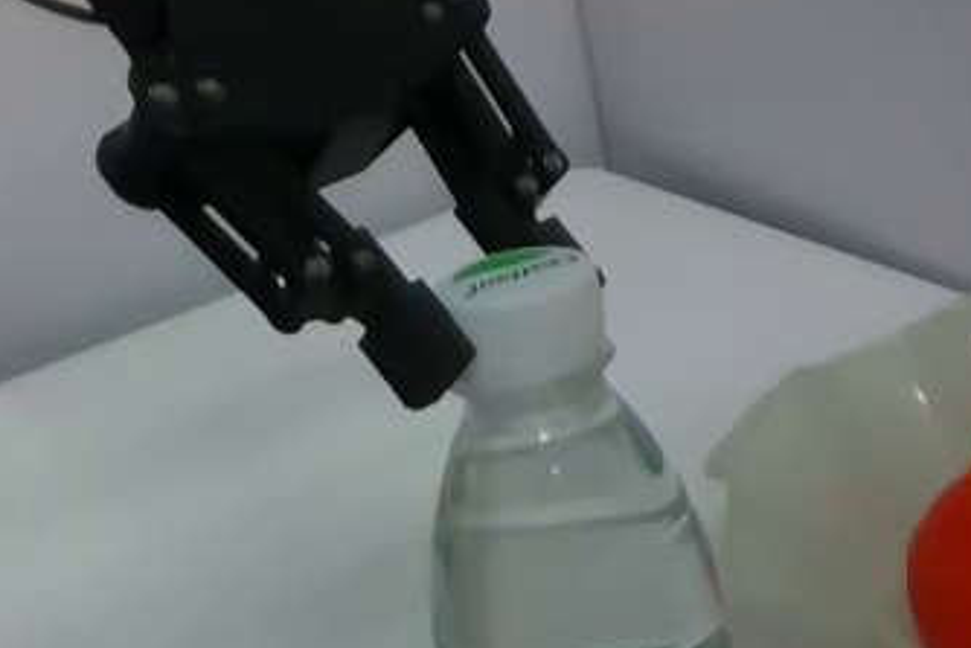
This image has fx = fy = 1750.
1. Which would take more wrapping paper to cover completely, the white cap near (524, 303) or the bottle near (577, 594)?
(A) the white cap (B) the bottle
(B)
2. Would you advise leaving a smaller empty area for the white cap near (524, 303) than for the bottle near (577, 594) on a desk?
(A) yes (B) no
(A)
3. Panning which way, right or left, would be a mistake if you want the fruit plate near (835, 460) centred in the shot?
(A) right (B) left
(B)
